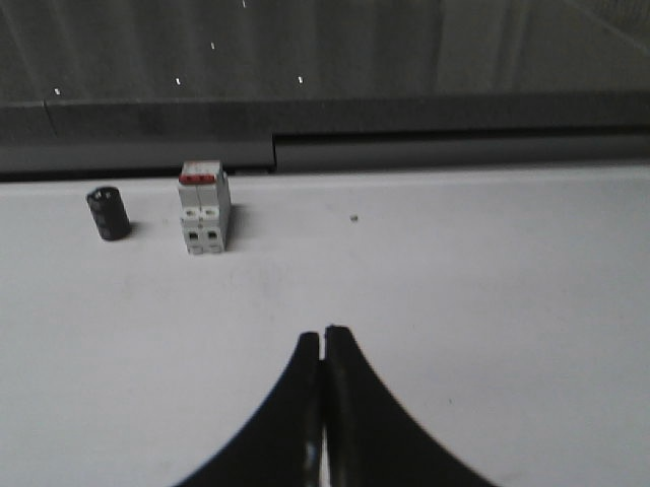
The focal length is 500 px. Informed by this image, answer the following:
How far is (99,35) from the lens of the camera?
682 mm

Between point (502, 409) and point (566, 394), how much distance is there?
5.0 cm

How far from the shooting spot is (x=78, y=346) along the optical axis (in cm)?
39.6

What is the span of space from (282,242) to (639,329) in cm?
31.3

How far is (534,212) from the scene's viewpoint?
0.527 metres

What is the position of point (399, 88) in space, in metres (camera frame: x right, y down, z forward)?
(0.083, -0.152, 0.535)

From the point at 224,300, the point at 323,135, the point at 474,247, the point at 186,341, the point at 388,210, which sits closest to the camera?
the point at 186,341

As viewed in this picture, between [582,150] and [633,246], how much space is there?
6.13 inches

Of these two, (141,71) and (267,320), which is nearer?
(267,320)

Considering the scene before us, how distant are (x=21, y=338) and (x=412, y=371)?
1.015ft

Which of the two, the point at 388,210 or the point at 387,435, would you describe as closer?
the point at 387,435

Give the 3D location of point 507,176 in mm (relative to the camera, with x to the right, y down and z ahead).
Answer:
(215, -64, 581)

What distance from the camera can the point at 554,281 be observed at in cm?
44.7

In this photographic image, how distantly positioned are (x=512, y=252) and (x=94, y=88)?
0.464m

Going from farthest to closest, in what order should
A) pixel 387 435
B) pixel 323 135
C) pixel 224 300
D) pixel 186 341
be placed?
pixel 323 135 > pixel 224 300 > pixel 186 341 > pixel 387 435

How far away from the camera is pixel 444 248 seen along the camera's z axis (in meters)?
0.484

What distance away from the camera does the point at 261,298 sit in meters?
0.435

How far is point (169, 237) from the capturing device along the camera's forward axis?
502 mm

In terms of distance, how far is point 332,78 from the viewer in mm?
558

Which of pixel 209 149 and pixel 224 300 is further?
pixel 209 149

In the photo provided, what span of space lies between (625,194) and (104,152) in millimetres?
577

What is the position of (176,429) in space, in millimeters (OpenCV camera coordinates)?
(-98, 133, 339)

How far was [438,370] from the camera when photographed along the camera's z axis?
37.2 cm
